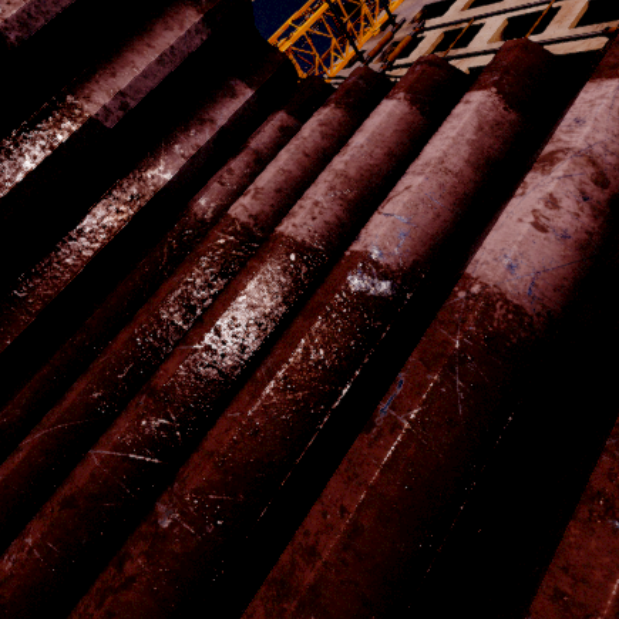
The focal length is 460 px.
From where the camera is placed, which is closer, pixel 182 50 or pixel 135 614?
pixel 135 614

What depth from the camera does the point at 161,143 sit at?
2796mm

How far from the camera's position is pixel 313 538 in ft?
3.60

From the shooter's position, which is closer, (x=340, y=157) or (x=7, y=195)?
(x=340, y=157)

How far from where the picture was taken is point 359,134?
6.98ft

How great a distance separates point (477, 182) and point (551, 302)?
651mm

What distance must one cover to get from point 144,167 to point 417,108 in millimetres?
1638

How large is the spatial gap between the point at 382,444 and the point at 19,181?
87.8 inches

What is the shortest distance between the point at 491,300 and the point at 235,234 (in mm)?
1467

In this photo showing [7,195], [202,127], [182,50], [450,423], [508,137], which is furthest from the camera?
[202,127]

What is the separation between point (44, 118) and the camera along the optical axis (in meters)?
2.41

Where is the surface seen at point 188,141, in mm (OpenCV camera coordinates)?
(-735, -1043, 2812)

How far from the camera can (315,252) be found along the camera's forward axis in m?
1.94

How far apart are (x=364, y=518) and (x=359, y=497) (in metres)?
0.05

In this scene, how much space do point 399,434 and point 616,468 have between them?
18.1 inches

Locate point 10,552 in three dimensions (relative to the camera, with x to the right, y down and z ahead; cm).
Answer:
(-102, 83, 173)

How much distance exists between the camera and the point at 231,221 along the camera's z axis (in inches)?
92.1

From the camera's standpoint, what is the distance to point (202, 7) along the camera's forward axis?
2610mm

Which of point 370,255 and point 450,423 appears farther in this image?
point 370,255

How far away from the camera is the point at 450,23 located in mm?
3374

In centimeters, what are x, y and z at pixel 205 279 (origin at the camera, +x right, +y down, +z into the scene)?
(-50, -16, 227)

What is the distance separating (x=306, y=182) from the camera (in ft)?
7.85

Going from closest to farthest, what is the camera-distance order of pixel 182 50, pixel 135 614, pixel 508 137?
pixel 135 614 → pixel 508 137 → pixel 182 50
